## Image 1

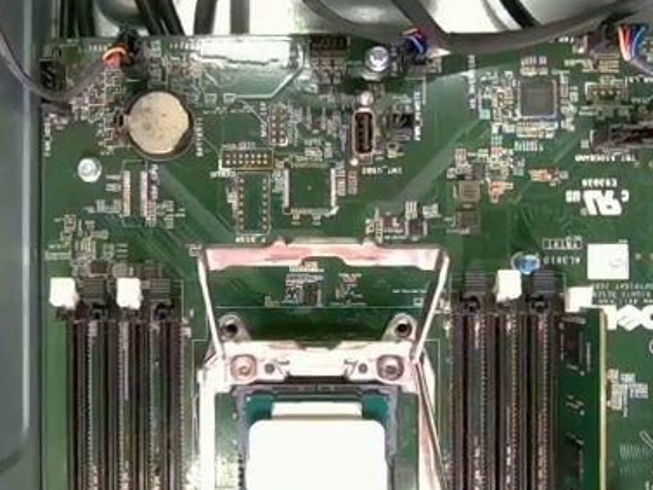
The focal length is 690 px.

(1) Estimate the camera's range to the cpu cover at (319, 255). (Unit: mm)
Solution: 222
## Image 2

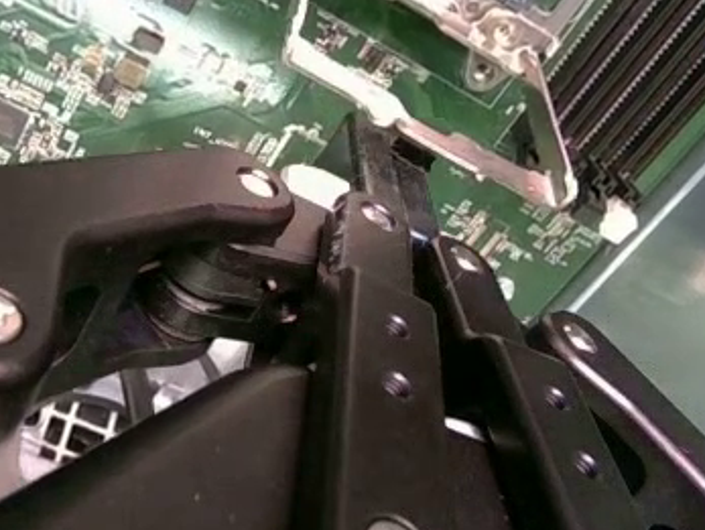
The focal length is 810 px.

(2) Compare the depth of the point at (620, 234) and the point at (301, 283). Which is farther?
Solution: point at (620, 234)
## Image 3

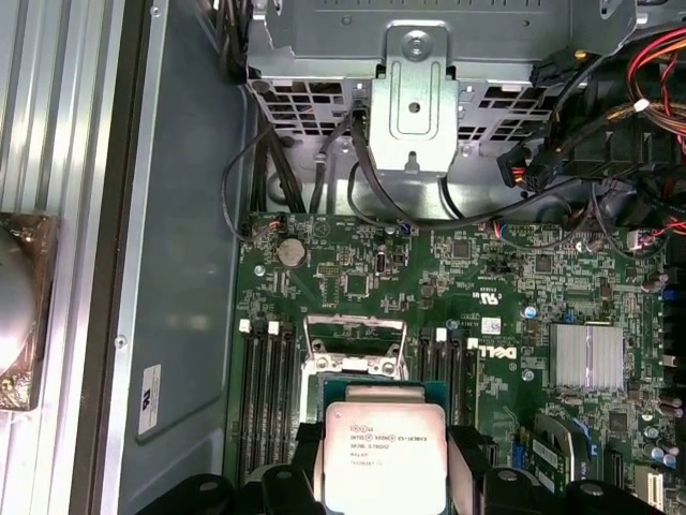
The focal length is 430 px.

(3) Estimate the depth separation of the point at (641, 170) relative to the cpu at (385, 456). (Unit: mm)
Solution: 98
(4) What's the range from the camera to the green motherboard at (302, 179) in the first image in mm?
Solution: 224
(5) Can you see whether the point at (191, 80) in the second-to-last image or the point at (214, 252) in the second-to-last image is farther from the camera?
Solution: point at (191, 80) in the second-to-last image
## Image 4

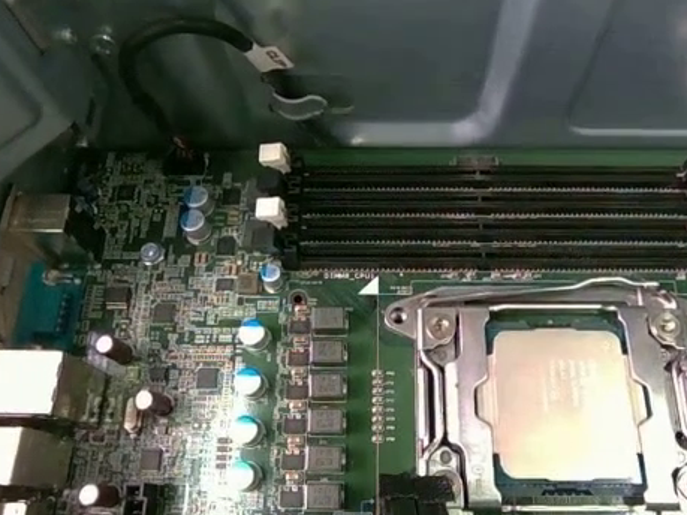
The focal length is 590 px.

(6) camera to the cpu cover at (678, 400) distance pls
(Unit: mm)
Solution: 166
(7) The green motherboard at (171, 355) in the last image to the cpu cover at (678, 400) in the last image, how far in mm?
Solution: 154
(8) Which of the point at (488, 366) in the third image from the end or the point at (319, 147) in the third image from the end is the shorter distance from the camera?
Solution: point at (488, 366) in the third image from the end
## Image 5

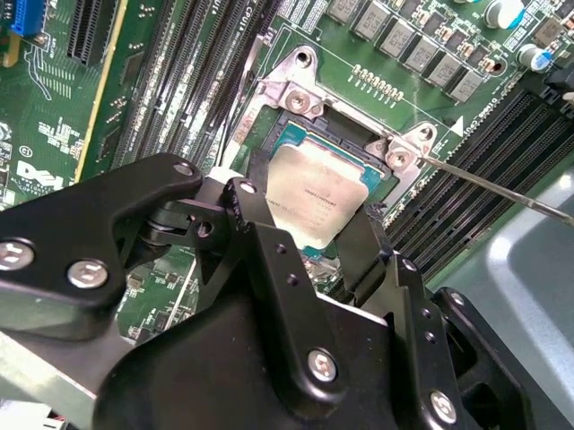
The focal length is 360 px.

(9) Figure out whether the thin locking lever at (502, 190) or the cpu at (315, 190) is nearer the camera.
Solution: thin locking lever
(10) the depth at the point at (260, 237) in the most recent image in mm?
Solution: 84
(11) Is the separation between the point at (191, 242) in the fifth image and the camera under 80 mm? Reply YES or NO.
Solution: NO
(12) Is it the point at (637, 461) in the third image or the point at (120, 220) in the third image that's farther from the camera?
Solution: point at (637, 461) in the third image
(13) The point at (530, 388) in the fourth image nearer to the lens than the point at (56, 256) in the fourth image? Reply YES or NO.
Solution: YES
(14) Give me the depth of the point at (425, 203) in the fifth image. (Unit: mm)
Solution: 155
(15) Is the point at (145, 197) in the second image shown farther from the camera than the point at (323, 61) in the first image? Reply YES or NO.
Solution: NO
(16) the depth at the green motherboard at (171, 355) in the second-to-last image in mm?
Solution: 187
